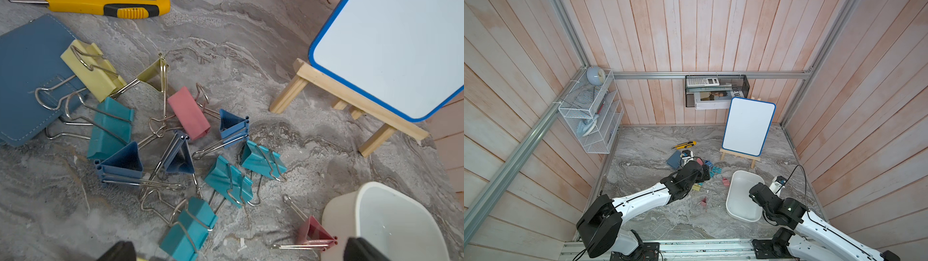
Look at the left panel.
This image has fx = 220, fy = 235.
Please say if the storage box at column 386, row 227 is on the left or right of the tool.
right
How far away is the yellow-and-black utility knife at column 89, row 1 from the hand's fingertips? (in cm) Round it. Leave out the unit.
28
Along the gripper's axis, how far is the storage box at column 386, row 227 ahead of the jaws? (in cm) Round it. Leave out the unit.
17
